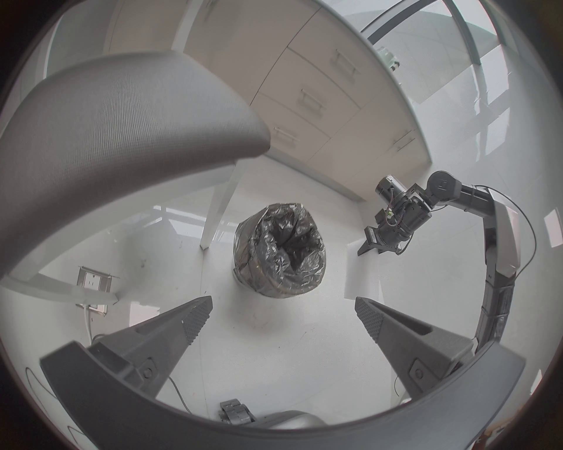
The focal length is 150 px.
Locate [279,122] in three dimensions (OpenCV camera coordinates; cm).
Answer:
(-0.8, -51.2, 66.2)

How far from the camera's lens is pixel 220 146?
0.374 feet

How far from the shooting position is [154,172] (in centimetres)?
8.2

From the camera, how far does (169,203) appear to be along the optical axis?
0.47m

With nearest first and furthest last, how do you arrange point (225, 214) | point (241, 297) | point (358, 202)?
point (241, 297)
point (225, 214)
point (358, 202)

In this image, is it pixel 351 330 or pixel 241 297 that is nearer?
pixel 241 297

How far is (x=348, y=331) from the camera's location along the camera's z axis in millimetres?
662

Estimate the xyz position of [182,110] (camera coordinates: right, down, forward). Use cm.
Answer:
(-8.2, -9.6, 9.2)

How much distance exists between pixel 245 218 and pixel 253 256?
351mm

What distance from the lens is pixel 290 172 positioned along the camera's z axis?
0.98 metres

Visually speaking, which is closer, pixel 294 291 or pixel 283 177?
pixel 294 291

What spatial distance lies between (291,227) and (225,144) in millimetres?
313

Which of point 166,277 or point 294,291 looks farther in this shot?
point 166,277

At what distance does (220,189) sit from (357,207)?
1445 mm

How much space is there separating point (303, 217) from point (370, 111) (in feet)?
2.27

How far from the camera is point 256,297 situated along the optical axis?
0.51 metres

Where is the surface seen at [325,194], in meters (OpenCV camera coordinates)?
(0.337, -0.243, 1.118)

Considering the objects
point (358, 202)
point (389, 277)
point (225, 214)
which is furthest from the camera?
point (358, 202)

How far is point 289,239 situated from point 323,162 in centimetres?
69.1

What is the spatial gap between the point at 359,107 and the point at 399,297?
1.26m

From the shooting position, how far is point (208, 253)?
1.588ft

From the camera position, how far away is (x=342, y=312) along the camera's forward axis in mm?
699

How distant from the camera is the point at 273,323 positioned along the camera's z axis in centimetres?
49.2
